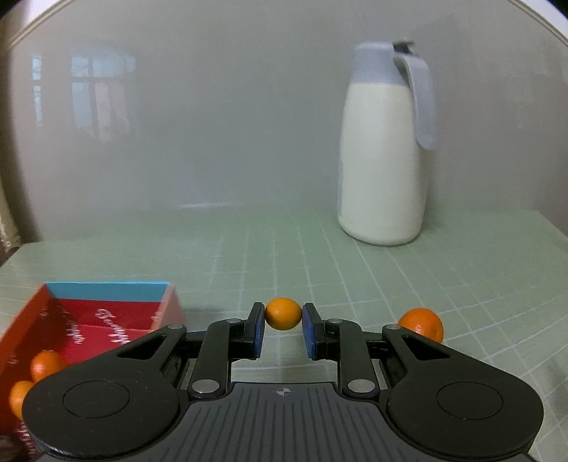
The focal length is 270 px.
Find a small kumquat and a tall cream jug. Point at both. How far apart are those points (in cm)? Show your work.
Small kumquat: at (283, 313), depth ≈ 13.2 cm
Tall cream jug: at (383, 156), depth ≈ 28.5 cm
Gap across the image ≈ 18.2 cm
Depth gap = 28.5 - 13.2 = 15.3 cm
Distance = √(gap across the image² + depth gap²) = √(18.2² + 15.3²) = 23.8 cm
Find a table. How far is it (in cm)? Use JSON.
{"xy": [461, 284], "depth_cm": 26.2}
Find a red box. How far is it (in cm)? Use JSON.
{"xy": [89, 319], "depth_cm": 21.7}
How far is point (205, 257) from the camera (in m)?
0.342
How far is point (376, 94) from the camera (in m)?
0.259
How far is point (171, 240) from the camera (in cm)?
39.0
